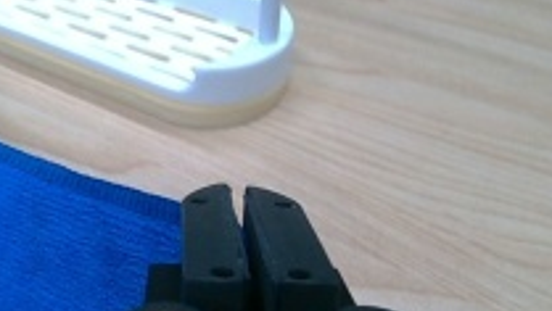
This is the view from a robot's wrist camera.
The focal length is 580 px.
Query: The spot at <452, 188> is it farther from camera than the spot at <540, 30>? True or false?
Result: False.
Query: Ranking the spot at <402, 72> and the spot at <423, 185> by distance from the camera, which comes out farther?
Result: The spot at <402, 72>.
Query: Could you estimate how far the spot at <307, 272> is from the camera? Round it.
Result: About 8 cm.
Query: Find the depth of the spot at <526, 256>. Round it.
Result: About 19 cm.
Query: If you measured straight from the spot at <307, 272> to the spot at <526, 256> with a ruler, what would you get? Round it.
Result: About 13 cm.
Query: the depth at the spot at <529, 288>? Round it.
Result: About 18 cm.
